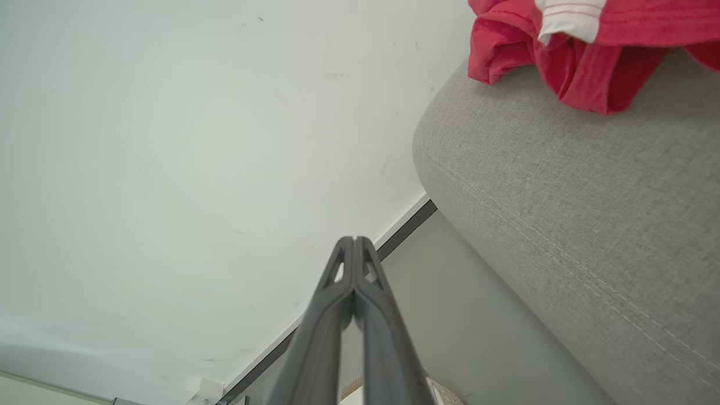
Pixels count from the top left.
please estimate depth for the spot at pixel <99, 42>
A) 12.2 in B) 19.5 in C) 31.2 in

B

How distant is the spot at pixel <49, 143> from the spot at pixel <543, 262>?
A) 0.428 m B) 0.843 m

B

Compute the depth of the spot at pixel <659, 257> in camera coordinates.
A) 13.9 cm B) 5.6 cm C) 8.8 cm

A

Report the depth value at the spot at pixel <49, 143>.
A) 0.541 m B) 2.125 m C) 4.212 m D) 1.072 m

A

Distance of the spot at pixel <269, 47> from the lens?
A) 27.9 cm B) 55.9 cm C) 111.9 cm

B

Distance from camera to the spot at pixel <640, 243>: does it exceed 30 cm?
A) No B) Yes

A

